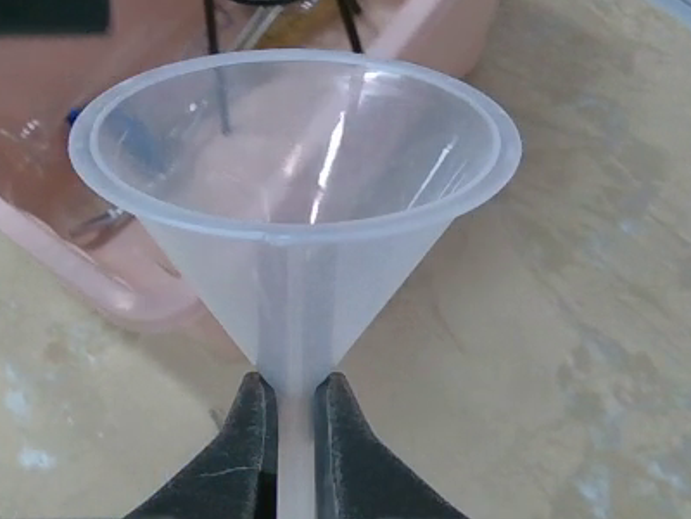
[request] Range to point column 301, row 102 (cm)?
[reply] 13.8 centimeters
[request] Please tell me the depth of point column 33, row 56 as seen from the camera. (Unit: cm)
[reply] 40.1 centimeters
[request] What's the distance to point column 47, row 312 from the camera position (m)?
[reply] 0.439 meters
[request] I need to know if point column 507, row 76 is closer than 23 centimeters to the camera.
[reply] No
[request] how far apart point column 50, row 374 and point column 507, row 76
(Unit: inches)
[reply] 12.7 inches
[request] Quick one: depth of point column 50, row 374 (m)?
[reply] 0.422 meters
